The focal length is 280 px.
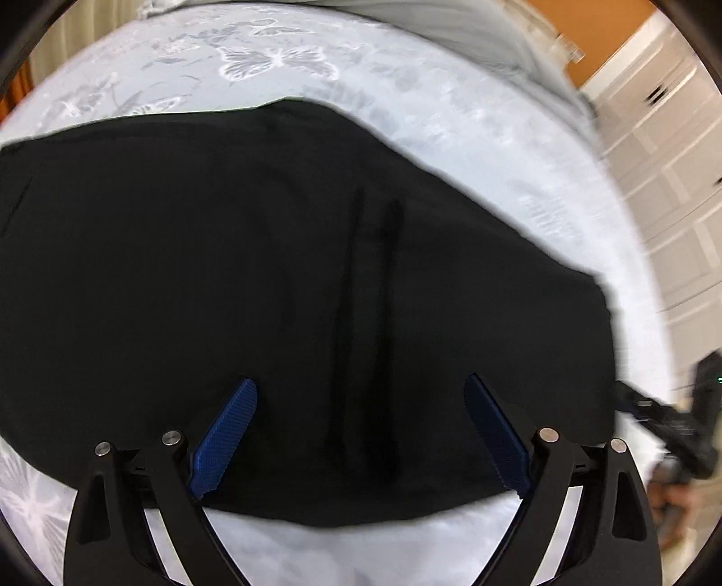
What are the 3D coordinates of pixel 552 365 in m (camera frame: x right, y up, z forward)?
(0.145, -0.048, 0.176)

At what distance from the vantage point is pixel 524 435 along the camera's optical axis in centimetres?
6.7

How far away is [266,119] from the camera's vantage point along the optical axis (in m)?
0.163

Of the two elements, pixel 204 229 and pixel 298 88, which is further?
pixel 298 88

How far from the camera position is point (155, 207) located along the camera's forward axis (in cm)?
11.6

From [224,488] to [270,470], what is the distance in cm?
2.4

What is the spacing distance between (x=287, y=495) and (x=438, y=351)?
4.20 inches

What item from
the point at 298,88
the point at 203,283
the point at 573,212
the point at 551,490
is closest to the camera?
the point at 551,490

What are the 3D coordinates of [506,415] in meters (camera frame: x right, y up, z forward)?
(0.047, -0.036, 0.077)

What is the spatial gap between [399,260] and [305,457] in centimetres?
11.6

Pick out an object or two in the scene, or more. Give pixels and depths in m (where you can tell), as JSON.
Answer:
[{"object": "closet doors", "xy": [668, 189]}, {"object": "sheet", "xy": [519, 149], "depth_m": 0.311}, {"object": "black pants", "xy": [271, 271], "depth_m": 0.131}]

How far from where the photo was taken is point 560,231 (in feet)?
0.847

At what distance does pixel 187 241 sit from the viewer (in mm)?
118

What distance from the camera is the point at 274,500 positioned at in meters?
0.095

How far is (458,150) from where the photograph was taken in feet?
0.766

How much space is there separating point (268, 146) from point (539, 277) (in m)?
0.229

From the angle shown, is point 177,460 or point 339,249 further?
point 339,249

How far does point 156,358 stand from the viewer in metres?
0.096
